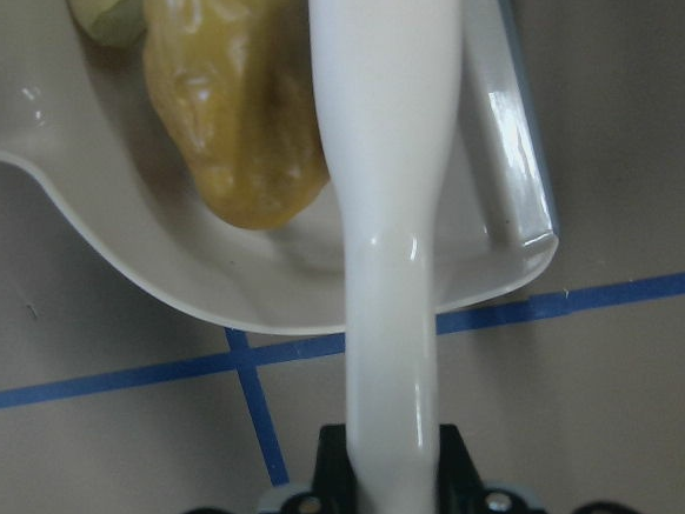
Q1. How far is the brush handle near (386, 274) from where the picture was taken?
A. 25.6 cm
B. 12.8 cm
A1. B

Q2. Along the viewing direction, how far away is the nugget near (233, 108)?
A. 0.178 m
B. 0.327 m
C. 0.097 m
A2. A

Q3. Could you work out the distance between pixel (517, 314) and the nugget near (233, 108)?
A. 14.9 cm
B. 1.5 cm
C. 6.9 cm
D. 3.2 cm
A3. A

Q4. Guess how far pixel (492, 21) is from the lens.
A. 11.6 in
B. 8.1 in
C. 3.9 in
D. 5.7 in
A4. B

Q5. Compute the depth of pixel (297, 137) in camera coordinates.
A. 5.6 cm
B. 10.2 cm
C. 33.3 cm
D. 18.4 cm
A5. D

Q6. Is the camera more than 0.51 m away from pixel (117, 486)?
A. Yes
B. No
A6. B

